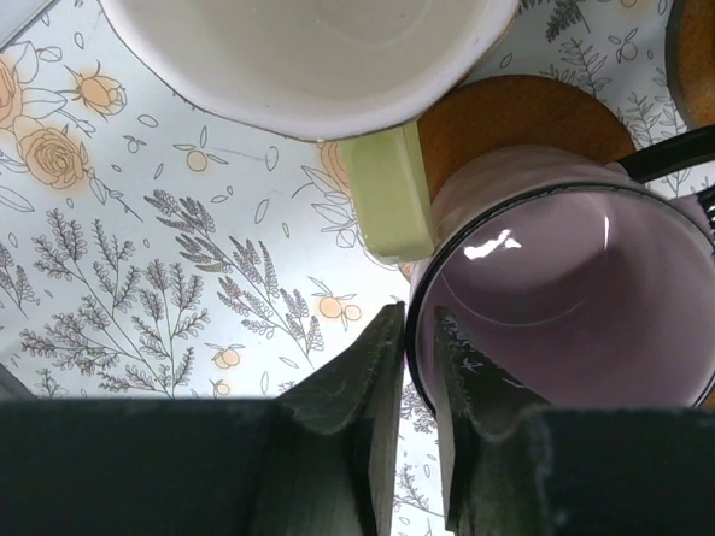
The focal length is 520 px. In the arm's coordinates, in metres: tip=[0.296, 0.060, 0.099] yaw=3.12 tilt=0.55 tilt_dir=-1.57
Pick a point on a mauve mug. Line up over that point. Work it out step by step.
Mauve mug: at (576, 274)
Where the gripper would land: (416, 317)
Gap right in the picture ≈ 0.056 m
Gap up in the picture ≈ 0.000 m
Picture right, in the arm's axes = (cos(yaw), sin(yaw)) = (cos(3.12), sin(3.12)) = (-1.000, 0.022)
Picture up, in the arm's axes = (-sin(yaw), cos(yaw)) = (-0.022, -1.000)
Move = gap right × picture right + gap up × picture up = 0.056 × (-1.000, 0.022) + 0.000 × (-0.022, -1.000) = (-0.056, 0.001) m
Goal = tip + move = (0.296, 0.060) + (-0.056, 0.001) = (0.240, 0.061) m
Distance to move = √((-0.056)² + 0.001²) = 0.056 m
Lined up to begin with (within 0.02 m)? 0.056 ≥ 0.02, so no
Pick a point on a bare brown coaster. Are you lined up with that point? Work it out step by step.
Bare brown coaster: at (708, 105)
Where the gripper would land: (416, 317)
Gap right in the picture ≈ 0.113 m
Gap up in the picture ≈ 0.055 m
Picture right, in the arm's axes = (cos(yaw), sin(yaw)) = (cos(3.12), sin(3.12)) = (-1.000, 0.022)
Picture up, in the arm's axes = (-sin(yaw), cos(yaw)) = (-0.022, -1.000)
Move = gap right × picture right + gap up × picture up = 0.113 × (-1.000, 0.022) + 0.055 × (-0.022, -1.000) = (-0.114, -0.053) m
Goal = tip + move = (0.296, 0.060) + (-0.114, -0.053) = (0.182, 0.007) m
Distance to move = √((-0.114)² + (-0.053)²) = 0.126 m
Lined up (within 0.02 m)? 0.126 ≥ 0.02, so no
